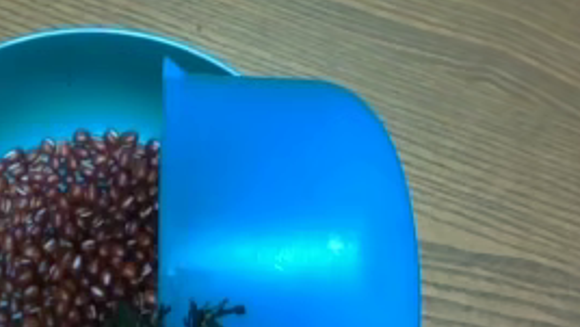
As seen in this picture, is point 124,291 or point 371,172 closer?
point 371,172

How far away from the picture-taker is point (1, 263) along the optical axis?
255 mm

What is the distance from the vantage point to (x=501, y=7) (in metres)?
0.392

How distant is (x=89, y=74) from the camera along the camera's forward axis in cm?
24.9

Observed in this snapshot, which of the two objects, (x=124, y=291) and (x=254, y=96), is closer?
(x=254, y=96)

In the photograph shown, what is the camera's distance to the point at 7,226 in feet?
0.841

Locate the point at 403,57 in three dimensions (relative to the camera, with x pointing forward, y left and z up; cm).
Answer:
(37.1, -5.7, 5.5)

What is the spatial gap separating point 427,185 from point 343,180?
246 mm

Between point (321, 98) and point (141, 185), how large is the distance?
150 mm

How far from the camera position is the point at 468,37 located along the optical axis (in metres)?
0.383

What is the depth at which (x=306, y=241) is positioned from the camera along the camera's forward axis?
4.57 inches

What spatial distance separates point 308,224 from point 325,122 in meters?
0.022

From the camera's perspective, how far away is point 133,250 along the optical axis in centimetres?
26.5

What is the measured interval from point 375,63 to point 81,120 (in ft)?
0.529

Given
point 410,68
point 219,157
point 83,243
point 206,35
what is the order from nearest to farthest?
1. point 219,157
2. point 83,243
3. point 206,35
4. point 410,68

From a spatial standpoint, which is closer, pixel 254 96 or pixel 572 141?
pixel 254 96

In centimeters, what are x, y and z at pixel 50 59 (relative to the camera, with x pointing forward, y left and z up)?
(23.2, 8.3, 3.6)

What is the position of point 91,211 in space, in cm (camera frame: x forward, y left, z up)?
(26.3, 7.6, -1.8)

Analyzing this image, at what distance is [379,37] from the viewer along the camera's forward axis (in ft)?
1.213

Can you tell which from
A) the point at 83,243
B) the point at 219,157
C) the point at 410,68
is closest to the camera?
the point at 219,157

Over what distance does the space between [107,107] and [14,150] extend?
4.0 centimetres

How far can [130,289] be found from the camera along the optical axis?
26.3 centimetres

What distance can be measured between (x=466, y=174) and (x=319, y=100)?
246 millimetres
